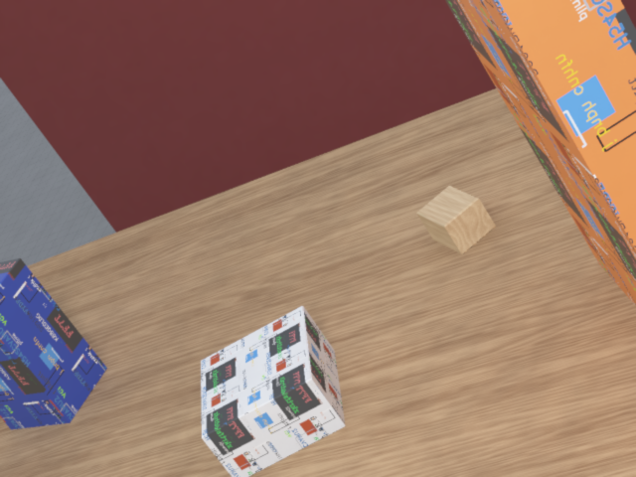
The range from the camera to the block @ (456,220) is 1262 mm.
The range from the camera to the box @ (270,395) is 1165 mm.
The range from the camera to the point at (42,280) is 1663 mm.
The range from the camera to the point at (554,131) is 945 mm.
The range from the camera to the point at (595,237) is 1077 mm.
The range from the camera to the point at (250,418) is 1166 mm.
